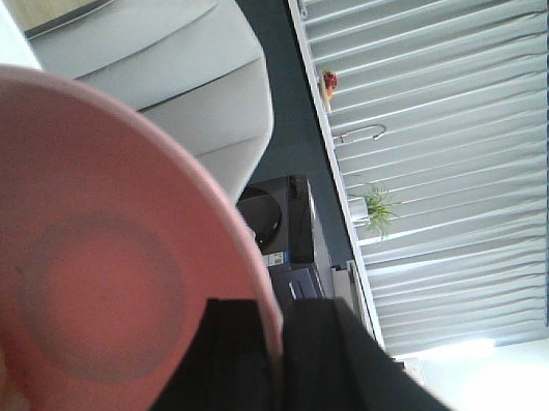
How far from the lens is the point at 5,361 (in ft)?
0.558

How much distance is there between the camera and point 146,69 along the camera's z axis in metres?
0.969

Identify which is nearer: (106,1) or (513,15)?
(106,1)

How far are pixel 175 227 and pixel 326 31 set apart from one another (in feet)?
11.902

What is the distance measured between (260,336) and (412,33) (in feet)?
12.453

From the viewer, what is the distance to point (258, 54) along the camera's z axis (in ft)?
3.482

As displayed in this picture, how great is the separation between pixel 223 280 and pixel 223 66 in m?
0.946

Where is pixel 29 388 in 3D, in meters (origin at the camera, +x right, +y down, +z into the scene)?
(-0.081, 0.061, 0.170)

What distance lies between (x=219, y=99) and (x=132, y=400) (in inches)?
37.06

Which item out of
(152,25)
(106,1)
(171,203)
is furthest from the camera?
(152,25)

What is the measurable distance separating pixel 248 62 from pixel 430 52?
2932 millimetres

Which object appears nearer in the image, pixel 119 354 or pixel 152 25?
pixel 119 354

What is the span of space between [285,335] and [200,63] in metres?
0.966

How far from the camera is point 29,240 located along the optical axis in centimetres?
16.3

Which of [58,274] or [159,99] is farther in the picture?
[159,99]

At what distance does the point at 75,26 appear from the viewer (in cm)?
81.5

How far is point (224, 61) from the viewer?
102.6cm

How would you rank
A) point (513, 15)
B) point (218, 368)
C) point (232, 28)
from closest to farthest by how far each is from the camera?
1. point (218, 368)
2. point (232, 28)
3. point (513, 15)

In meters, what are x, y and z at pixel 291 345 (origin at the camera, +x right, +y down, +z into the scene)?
(0.003, 0.027, 0.099)

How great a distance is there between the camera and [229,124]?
107.1 centimetres

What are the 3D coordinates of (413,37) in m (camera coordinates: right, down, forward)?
(0.972, -1.172, 3.584)

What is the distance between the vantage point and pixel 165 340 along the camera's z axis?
0.162 meters

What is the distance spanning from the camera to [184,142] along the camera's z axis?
1060 mm
